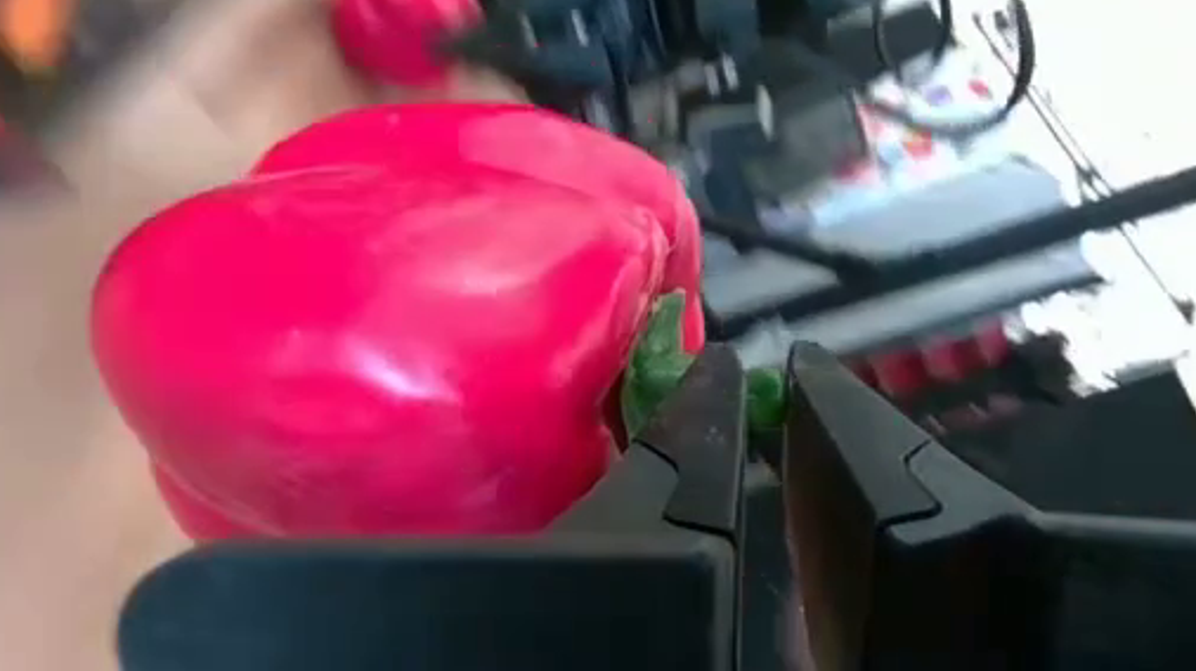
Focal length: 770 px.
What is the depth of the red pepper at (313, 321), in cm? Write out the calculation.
True size ≈ 7.2 cm
Edge pixels: (93, 325), (646, 316)
Size in pixels = √((646 − 93)² + (325 − 316)²) = 553 px
Depth = focal length × true size / size in pixels = 770 × 7.2 / 553 = 10.0 cm
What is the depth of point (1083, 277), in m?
2.555
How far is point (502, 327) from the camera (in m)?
0.095
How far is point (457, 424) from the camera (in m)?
0.092
